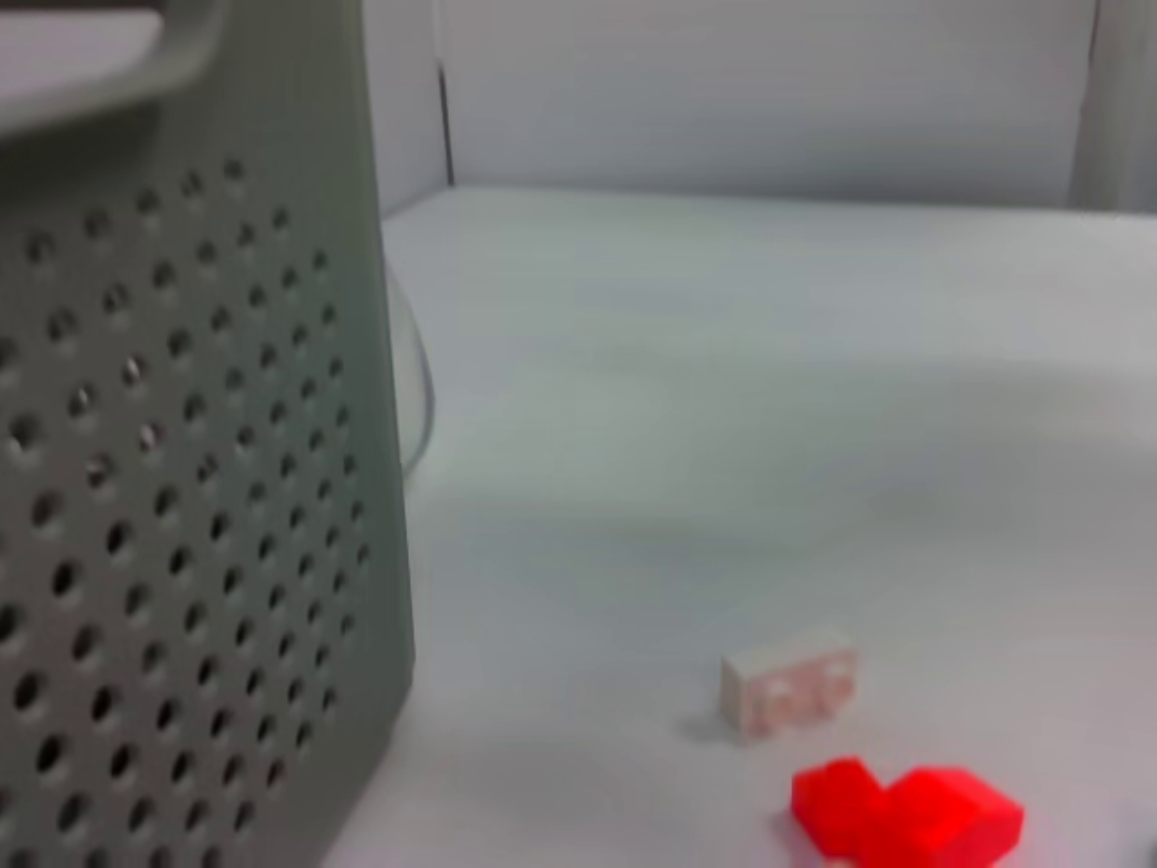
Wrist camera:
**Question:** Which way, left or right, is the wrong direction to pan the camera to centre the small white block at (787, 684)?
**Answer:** left

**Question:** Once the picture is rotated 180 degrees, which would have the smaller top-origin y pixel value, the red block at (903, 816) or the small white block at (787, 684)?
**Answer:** the red block

